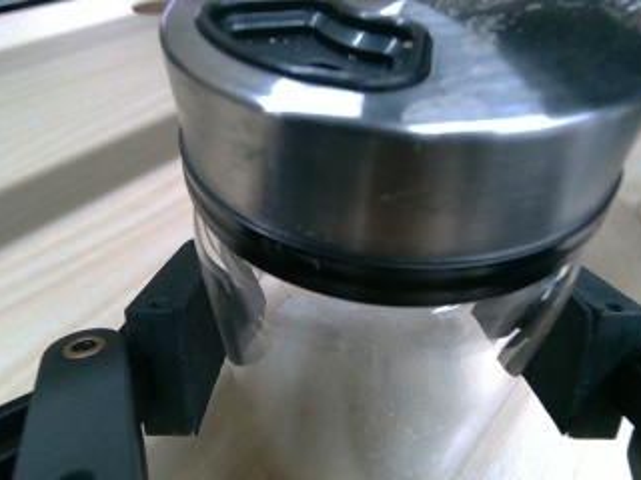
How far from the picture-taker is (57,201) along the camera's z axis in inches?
8.69

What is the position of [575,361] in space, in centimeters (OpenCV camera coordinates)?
(4.4, 2.1, 7.5)

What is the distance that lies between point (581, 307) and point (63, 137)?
0.930 ft

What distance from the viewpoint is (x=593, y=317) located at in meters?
0.071

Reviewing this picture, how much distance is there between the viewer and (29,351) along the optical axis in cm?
16.1

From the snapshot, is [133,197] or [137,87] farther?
[137,87]

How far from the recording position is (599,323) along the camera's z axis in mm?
69

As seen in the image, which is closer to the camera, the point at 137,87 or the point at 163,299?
the point at 163,299

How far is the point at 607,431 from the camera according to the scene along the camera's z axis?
7.6 centimetres

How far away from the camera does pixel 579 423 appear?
0.076 metres

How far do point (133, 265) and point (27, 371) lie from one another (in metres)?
0.056

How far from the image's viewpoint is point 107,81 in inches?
12.32

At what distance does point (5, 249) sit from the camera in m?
0.196

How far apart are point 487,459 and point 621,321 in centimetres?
9.4

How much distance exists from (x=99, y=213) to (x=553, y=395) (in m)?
0.208

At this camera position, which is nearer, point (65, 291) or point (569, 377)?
point (569, 377)

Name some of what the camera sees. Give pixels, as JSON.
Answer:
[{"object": "glass jar", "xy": [401, 151]}]

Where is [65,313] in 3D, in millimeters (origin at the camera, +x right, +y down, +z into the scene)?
(-102, 29, 174)
